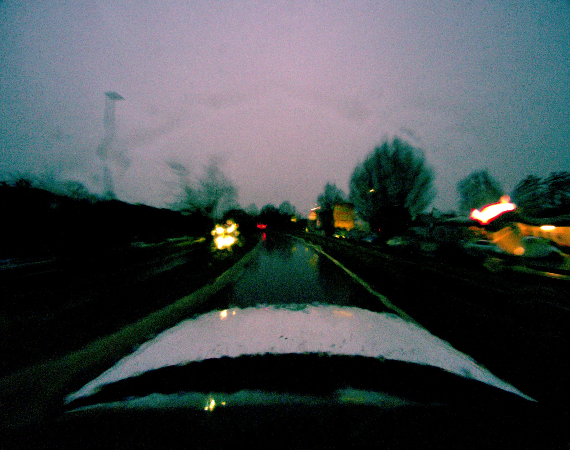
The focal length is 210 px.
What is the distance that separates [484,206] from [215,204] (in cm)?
4602

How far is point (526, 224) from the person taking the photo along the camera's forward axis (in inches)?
1233

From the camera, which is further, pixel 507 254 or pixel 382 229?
pixel 507 254

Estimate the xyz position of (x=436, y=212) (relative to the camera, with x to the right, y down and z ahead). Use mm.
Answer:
(39288, -2987, 56854)

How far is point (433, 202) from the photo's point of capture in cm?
1178

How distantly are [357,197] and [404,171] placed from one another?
9.64ft

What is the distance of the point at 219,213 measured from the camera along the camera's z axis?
7.82 metres

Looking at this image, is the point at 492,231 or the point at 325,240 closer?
the point at 325,240

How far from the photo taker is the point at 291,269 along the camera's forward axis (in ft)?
23.5

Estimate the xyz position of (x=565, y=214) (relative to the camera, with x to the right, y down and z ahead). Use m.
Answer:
(35.01, -1.12, 27.01)

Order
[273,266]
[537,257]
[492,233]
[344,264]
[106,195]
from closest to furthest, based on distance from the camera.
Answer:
[273,266]
[344,264]
[106,195]
[537,257]
[492,233]

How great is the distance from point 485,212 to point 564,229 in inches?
350

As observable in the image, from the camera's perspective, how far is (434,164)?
39.0 feet

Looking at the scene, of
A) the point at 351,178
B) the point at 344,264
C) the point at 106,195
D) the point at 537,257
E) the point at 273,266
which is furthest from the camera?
the point at 537,257

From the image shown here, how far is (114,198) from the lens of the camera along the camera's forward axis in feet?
36.5

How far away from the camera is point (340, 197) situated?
25088 millimetres

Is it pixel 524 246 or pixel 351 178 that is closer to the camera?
pixel 351 178

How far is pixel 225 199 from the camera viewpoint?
7480 mm

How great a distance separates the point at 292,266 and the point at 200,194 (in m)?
4.18

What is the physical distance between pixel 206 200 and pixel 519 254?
29.3 meters

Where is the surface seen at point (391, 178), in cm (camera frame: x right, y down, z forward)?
(565, -247, 1177)

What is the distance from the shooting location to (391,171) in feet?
42.3

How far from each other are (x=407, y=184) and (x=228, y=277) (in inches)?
417
